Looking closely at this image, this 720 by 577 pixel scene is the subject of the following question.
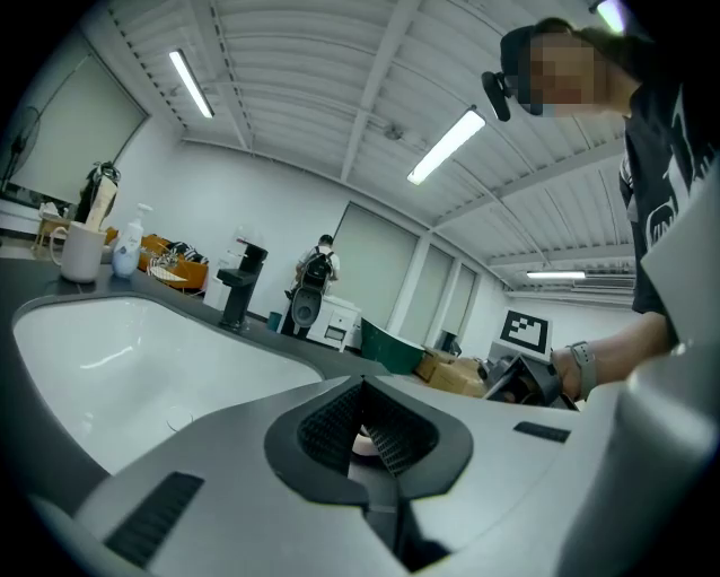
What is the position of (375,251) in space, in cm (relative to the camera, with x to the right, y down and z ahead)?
(29.2, -71.6, 322.7)

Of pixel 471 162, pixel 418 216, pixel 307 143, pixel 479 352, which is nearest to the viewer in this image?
pixel 471 162

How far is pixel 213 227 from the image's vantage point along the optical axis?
239.9cm

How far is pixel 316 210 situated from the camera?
287.0 cm

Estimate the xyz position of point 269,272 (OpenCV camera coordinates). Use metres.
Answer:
(-1.524, -0.269, 2.672)

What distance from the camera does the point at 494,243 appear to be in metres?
2.902

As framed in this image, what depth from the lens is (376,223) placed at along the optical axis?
126.38 inches

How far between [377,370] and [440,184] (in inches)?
110.46

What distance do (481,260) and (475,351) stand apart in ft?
7.565

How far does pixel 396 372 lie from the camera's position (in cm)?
261.6

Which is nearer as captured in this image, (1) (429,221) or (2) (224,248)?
(2) (224,248)

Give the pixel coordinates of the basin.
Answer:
(122,363)

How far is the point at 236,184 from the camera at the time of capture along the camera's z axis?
97.22 inches

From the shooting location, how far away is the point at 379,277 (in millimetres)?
3272

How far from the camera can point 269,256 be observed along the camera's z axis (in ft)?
8.752

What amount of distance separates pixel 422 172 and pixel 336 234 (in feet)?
5.871

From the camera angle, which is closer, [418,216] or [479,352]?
[418,216]

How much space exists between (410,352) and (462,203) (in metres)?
2.595
